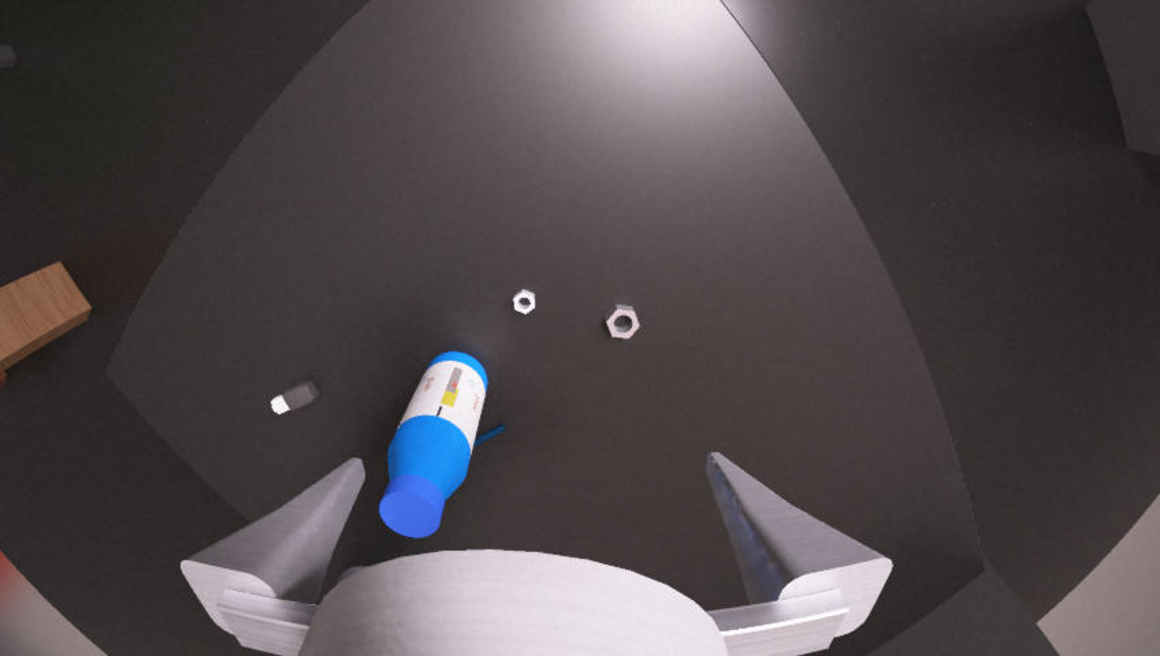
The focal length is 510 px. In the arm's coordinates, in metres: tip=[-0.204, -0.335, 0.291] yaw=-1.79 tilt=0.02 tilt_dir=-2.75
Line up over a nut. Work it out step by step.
Nut: pixel (527, 295)
Where the gripper would land: (544, 265)
Offset right in the picture ≈ -0.011 m
Offset up in the picture ≈ -0.018 m
Picture right, in the arm's axes = (cos(yaw), sin(yaw)) = (cos(-1.79), sin(-1.79)) = (-0.217, -0.976)
Picture up, in the arm's axes = (-sin(yaw), cos(yaw)) = (0.976, -0.217)
Move = offset right × picture right + offset up × picture up = -0.011 × (-0.217, -0.976) + (-0.018) × (0.976, -0.217) = (-0.015, 0.015) m
Goal = tip + move = (-0.204, -0.335) + (-0.015, 0.015) = (-0.219, -0.320) m
Length of the move = √((-0.015)² + 0.015²) = 0.021 m
Lined up already (within 0.02 m)? 0.021 ≥ 0.02, so no
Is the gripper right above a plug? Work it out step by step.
Plug: pixel (296, 397)
Where the gripper would land: (544, 265)
Offset right in the picture ≈ -0.191 m
Offset up in the picture ≈ -0.089 m
Picture right, in the arm's axes = (cos(yaw), sin(yaw)) = (cos(-1.79), sin(-1.79)) = (-0.217, -0.976)
Picture up, in the arm's axes = (-sin(yaw), cos(yaw)) = (0.976, -0.217)
Move = offset right × picture right + offset up × picture up = -0.191 × (-0.217, -0.976) + (-0.089) × (0.976, -0.217) = (-0.045, 0.206) m
Goal = tip + move = (-0.204, -0.335) + (-0.045, 0.206) = (-0.249, -0.129) m
Length of the move = √((-0.045)² + 0.206²) = 0.211 m
Lined up (within 0.02 m)? 0.211 ≥ 0.02, so no
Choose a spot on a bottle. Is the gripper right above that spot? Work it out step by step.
Bottle: pixel (432, 444)
Where the gripper would land: (544, 265)
Offset right in the picture ≈ -0.057 m
Offset up in the picture ≈ -0.064 m
Picture right, in the arm's axes = (cos(yaw), sin(yaw)) = (cos(-1.79), sin(-1.79)) = (-0.217, -0.976)
Picture up, in the arm's axes = (-sin(yaw), cos(yaw)) = (0.976, -0.217)
Move = offset right × picture right + offset up × picture up = -0.057 × (-0.217, -0.976) + (-0.064) × (0.976, -0.217) = (-0.050, 0.070) m
Goal = tip + move = (-0.204, -0.335) + (-0.050, 0.070) = (-0.254, -0.265) m
Length of the move = √((-0.050)² + 0.070²) = 0.086 m
Lined up (within 0.02 m)? 0.086 ≥ 0.02, so no
